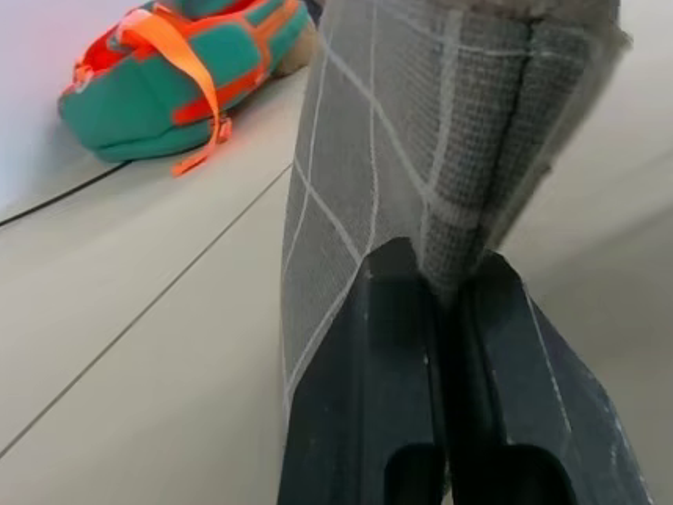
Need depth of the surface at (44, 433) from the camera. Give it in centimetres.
26.9cm
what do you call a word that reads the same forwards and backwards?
A palindrome
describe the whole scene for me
A black two-fingered gripper is pinching a grey cloth item with a pale line pattern over a light floor or surface. A green and orange bag lies in the upper left, with a dark cable near it. A thin dark seam line runs diagonally across the surface.
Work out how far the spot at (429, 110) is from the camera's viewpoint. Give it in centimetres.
7.5cm
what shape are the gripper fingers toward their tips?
Tapered, narrowing toward the tips
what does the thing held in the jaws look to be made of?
Woven fabric
